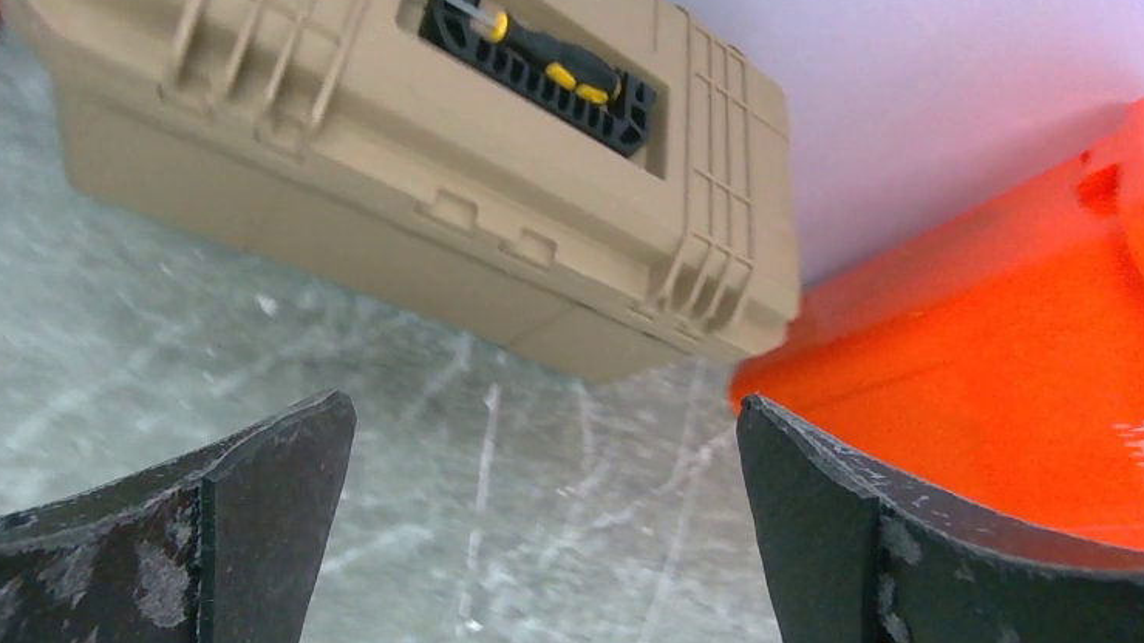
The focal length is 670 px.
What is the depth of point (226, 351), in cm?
42.2
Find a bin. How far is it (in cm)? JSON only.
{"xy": [1007, 354], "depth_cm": 47.8}
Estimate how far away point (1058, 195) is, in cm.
52.1
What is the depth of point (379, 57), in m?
0.30
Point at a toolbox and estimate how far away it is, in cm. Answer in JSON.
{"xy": [296, 115], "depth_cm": 29.0}
